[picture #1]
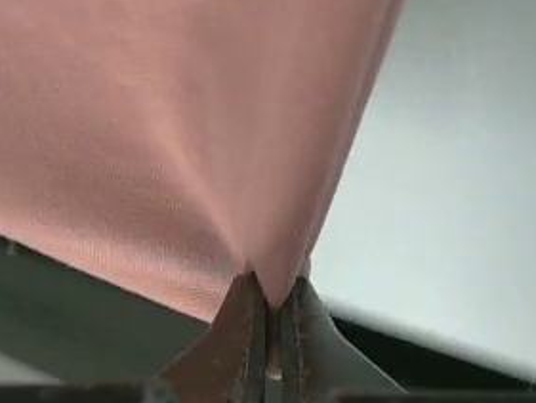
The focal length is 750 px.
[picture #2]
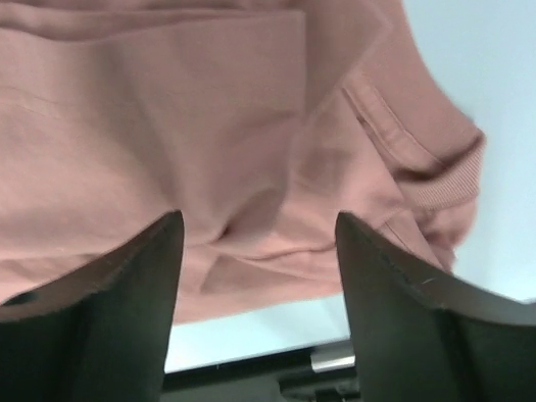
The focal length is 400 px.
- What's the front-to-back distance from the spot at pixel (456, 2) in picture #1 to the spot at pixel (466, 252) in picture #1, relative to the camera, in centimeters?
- The spot at pixel (466, 252) in picture #1 is farther by 6.5 cm.
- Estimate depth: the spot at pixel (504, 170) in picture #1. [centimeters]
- Maybe 21.8 cm.
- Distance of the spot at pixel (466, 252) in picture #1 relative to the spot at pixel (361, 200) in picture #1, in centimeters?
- Close to 4.0 cm.
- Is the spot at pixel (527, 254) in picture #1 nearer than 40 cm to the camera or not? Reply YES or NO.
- YES
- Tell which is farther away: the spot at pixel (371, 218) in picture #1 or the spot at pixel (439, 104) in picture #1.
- My answer is the spot at pixel (371, 218) in picture #1.
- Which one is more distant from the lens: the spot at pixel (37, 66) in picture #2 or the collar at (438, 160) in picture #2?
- Farther: the collar at (438, 160) in picture #2
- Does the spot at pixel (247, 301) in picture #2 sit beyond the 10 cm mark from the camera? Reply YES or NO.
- YES
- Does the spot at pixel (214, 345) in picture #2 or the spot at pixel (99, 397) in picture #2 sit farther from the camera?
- The spot at pixel (214, 345) in picture #2 is the more distant one.
